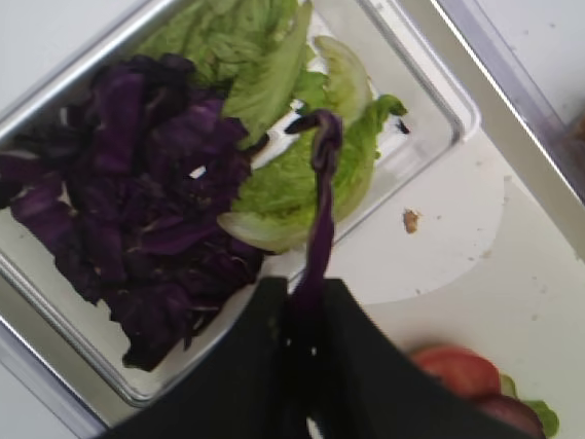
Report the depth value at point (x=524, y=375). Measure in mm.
292 millimetres
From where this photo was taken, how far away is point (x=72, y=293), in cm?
26.2 centimetres
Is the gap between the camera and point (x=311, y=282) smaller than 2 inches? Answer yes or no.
no
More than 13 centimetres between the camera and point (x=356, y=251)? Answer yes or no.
yes
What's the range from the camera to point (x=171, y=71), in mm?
228 millimetres
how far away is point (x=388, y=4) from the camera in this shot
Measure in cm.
20.9 centimetres
